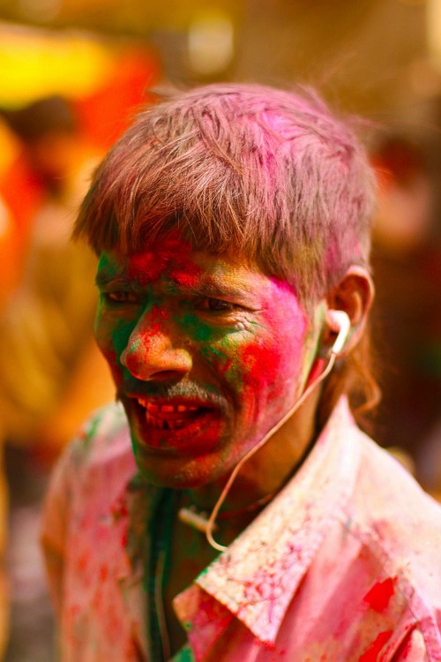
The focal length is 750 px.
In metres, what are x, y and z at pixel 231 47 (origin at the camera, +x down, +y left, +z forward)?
(-2.10, -0.08, 5.59)

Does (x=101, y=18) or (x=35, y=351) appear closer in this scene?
(x=35, y=351)

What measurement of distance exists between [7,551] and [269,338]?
10.3 feet

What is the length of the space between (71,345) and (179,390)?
2612mm

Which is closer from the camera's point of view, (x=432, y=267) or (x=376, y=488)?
(x=376, y=488)

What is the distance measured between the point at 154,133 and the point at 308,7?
4399 mm

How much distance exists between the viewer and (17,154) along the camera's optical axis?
4.29 meters

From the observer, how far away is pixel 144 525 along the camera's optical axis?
1660mm

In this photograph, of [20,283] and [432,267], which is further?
[432,267]

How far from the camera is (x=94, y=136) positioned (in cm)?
423

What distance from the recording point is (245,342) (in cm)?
131

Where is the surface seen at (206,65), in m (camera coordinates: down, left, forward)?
(-1.94, 0.10, 5.53)

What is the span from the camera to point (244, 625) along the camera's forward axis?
1354 millimetres

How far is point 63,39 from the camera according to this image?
5.48 m

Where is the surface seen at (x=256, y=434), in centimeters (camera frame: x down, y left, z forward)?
(19, -7, 137)

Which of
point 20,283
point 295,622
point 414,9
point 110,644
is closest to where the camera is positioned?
point 295,622

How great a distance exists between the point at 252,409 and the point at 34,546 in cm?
318

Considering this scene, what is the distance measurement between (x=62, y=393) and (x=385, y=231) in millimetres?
2514

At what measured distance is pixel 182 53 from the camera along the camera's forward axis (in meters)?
5.55

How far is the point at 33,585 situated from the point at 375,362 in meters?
2.92

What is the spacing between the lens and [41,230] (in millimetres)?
3852

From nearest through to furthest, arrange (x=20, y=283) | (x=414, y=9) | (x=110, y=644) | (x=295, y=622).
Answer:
(x=295, y=622), (x=110, y=644), (x=20, y=283), (x=414, y=9)

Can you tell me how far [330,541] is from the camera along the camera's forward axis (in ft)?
4.48
